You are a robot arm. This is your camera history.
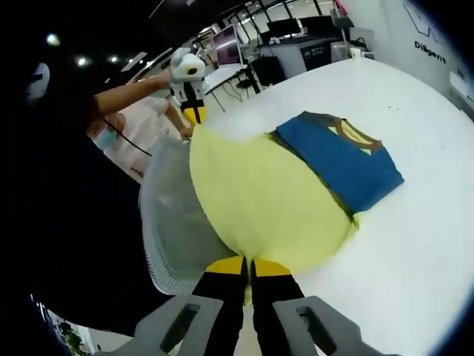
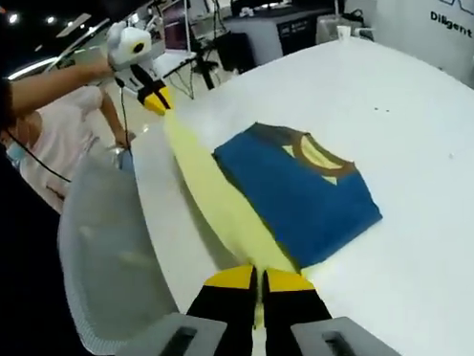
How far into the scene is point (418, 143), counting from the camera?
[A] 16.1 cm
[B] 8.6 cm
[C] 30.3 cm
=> C
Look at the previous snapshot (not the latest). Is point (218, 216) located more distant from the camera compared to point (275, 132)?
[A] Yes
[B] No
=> B
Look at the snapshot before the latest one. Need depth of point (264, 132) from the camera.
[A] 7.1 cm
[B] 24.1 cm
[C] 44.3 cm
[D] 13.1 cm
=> C
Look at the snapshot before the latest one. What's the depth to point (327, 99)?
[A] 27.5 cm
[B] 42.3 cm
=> B
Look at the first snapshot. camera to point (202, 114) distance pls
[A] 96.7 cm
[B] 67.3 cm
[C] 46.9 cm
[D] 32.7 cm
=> D
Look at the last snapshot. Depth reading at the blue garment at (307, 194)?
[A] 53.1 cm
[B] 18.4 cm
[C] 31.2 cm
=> C
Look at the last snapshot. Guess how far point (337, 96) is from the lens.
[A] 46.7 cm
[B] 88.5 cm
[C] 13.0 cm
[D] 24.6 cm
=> A
